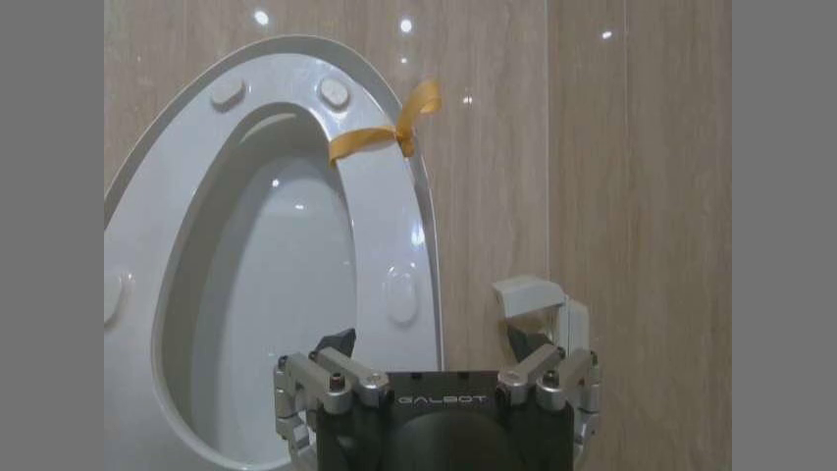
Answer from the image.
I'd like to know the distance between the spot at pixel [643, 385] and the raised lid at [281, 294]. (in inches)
19.5
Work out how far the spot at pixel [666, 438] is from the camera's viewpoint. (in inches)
15.8
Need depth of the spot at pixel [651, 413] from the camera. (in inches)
16.8
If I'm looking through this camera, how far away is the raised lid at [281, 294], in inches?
15.9
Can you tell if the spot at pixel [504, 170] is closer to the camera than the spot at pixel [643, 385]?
no
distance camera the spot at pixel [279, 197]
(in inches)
16.5
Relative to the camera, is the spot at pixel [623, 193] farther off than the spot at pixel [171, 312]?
yes
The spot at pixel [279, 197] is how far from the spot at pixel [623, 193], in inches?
19.3
